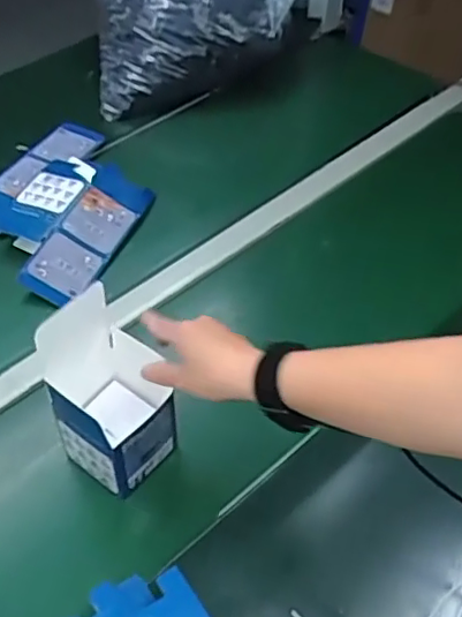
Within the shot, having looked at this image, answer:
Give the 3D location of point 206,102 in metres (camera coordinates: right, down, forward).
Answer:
(-0.039, -0.317, 1.072)

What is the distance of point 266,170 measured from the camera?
114.3 cm

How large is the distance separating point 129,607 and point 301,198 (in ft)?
1.974

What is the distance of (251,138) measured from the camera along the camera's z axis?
1.116 m

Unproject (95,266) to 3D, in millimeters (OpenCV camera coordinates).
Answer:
(-166, -50, 814)

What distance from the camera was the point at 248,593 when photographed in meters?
0.568

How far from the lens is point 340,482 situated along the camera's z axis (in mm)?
635

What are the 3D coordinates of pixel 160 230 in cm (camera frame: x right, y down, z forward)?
(-9.5, -10.4, 90.3)

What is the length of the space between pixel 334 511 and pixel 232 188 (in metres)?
0.627

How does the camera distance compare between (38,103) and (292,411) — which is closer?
(292,411)

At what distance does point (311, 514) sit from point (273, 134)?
696mm

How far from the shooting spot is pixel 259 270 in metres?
0.876

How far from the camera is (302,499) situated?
2.046 ft

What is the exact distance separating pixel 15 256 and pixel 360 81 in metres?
0.667

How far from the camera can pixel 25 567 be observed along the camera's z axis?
0.595 meters

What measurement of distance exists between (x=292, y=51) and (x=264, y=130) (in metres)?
0.123

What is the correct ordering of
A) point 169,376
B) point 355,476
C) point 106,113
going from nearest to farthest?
point 169,376
point 355,476
point 106,113

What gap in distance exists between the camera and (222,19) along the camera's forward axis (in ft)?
3.252

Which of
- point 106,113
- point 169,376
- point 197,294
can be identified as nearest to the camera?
point 169,376

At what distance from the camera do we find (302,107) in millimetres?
1148

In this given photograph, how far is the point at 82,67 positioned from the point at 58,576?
80.6 cm

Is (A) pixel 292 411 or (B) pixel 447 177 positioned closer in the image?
(A) pixel 292 411

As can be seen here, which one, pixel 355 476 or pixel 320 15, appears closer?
pixel 355 476
